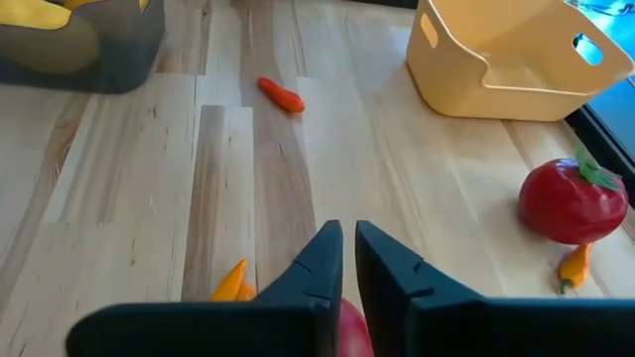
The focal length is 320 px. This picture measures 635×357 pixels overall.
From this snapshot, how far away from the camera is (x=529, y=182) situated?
26.0 centimetres

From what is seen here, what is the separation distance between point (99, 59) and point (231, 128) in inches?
4.27

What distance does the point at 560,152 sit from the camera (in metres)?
0.34

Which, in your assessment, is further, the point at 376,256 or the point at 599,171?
the point at 599,171

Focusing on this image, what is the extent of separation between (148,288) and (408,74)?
1.071 feet

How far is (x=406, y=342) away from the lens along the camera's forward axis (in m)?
0.06

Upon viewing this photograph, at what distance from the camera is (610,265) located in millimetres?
268

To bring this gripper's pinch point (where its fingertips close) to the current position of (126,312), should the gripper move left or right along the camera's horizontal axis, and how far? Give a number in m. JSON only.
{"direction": "left", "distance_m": 0.031}

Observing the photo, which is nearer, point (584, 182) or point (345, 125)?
point (584, 182)

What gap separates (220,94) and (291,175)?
0.11 metres

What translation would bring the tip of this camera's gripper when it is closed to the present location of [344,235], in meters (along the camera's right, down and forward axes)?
(0.005, 0.022, 0.127)

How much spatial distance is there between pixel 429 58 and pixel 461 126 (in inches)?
3.07

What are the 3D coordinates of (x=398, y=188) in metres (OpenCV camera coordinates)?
(0.063, 0.008, 0.270)

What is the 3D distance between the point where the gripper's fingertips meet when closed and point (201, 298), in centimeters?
13.0

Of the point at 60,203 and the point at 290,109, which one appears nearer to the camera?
the point at 60,203

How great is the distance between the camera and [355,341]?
0.476ft

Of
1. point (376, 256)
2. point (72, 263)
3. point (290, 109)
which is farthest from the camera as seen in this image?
point (290, 109)

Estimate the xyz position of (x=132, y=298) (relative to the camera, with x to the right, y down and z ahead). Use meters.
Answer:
(-0.111, 0.069, 0.185)

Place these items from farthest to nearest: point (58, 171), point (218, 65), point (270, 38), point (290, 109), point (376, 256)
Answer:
point (270, 38) → point (218, 65) → point (290, 109) → point (58, 171) → point (376, 256)

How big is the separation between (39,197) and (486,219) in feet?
1.08

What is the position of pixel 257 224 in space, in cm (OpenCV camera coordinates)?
(-4.7, 3.2, 22.7)

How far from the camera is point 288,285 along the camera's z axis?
6.3 centimetres

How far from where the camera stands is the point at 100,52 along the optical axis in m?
0.24

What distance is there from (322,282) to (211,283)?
15.8 cm

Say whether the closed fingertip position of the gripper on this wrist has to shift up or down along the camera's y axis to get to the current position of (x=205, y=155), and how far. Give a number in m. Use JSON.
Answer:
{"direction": "up", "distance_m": 0.038}

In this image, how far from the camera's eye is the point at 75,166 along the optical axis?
0.23 metres

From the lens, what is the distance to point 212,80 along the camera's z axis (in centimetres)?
30.1
